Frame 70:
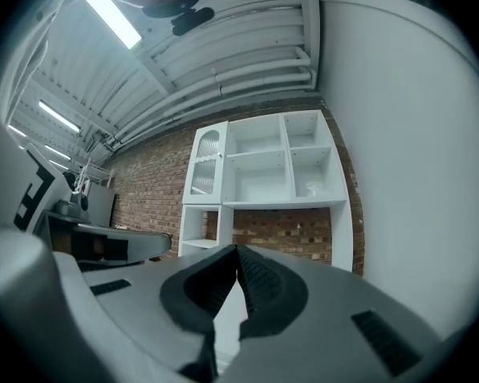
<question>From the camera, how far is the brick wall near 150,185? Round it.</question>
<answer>138 centimetres.</answer>
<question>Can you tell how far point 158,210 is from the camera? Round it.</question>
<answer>122 centimetres.</answer>
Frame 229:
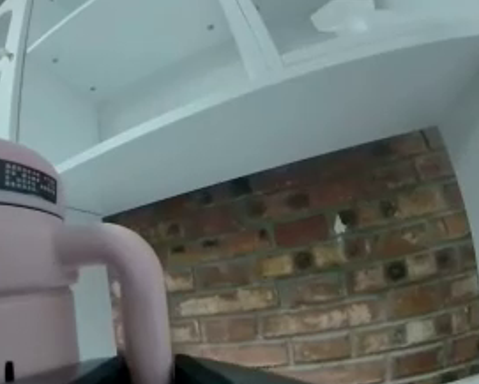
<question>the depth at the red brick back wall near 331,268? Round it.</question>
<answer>49 centimetres.</answer>
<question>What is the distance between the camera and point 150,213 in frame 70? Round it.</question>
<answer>125 centimetres.</answer>
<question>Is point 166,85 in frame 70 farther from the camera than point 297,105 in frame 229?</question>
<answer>Yes.</answer>
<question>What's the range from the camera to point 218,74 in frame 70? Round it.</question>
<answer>92 centimetres.</answer>
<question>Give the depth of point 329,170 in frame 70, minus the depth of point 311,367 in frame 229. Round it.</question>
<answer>19 centimetres.</answer>
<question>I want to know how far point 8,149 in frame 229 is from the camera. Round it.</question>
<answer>8 centimetres.</answer>
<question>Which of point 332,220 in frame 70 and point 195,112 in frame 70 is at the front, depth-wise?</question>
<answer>Point 332,220 in frame 70.</answer>
